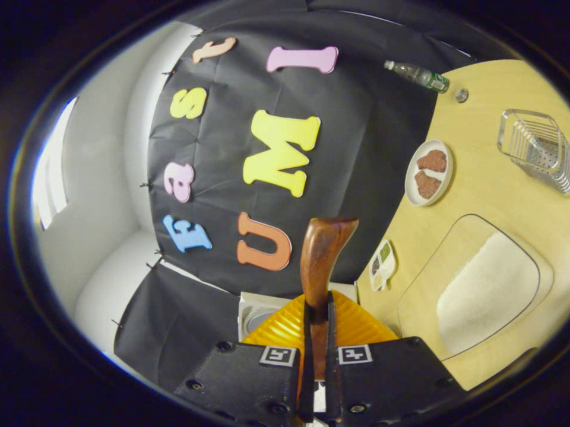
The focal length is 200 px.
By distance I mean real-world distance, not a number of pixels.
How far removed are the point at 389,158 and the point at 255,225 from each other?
675 millimetres

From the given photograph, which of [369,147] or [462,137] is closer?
[462,137]

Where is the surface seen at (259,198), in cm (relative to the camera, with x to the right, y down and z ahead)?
(-11.6, -7.5, 86.6)

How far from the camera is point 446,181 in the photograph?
319mm

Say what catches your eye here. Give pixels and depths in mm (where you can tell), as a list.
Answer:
- small condiment dish [382,264]: 577 mm
- bottle [419,75]
- wire chopstick holder [538,151]

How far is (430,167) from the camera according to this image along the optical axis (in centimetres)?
40.5

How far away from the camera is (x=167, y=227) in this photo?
109.0cm

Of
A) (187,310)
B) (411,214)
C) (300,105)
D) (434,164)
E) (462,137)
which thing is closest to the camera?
(462,137)

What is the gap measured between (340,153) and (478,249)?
57.6 cm

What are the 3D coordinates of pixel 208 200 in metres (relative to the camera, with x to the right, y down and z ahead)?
(-0.404, -0.079, 0.940)

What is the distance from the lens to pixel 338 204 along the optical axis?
2.377 ft

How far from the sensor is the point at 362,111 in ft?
1.80

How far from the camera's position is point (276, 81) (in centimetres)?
59.8

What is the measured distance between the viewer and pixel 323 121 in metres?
0.62

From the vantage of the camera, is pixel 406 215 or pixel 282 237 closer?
pixel 406 215

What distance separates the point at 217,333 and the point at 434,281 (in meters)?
1.25

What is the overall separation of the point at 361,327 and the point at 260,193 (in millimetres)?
808

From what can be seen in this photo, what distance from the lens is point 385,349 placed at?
5.1cm
